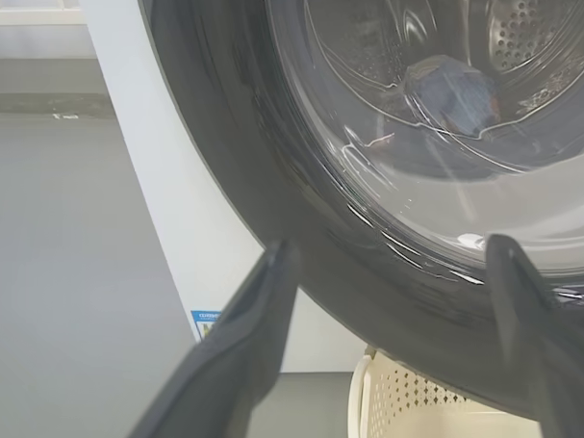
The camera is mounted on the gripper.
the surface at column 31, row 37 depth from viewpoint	130.2 centimeters.
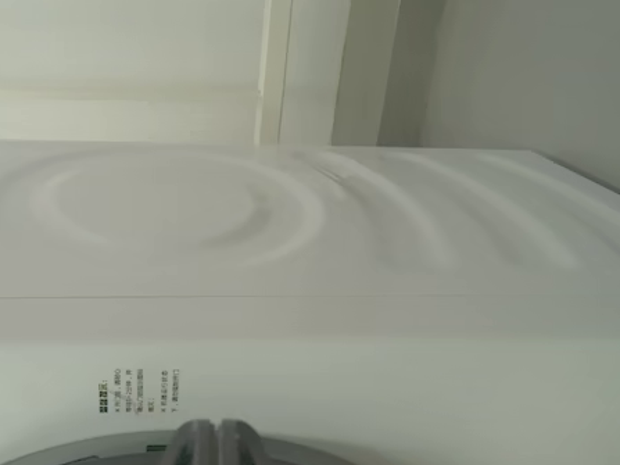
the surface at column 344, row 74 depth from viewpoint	117.2 centimeters.
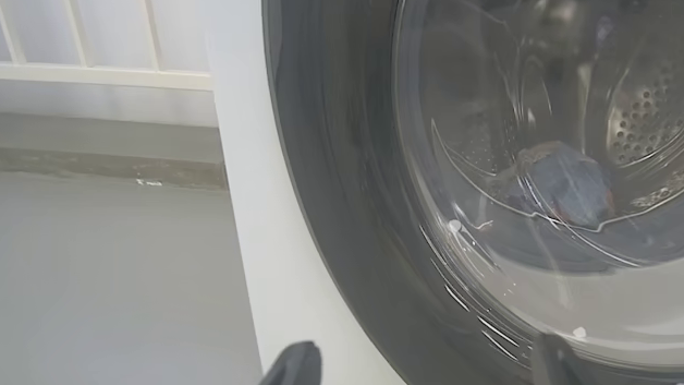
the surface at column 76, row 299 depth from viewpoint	91.9 centimeters.
